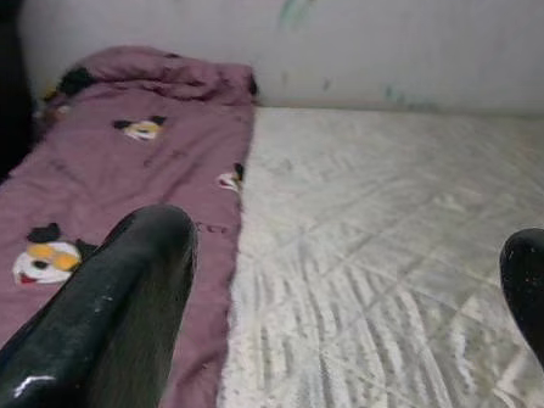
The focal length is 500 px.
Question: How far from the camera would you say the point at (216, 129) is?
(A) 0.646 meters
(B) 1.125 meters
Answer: B

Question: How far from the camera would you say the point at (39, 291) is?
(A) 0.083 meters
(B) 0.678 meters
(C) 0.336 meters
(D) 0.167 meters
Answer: B

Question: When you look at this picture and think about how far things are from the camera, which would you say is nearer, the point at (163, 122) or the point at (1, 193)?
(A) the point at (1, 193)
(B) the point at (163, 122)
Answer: A

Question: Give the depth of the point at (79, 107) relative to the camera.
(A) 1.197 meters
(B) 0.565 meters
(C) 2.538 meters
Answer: A

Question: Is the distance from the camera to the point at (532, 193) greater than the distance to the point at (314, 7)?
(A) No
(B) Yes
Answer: A

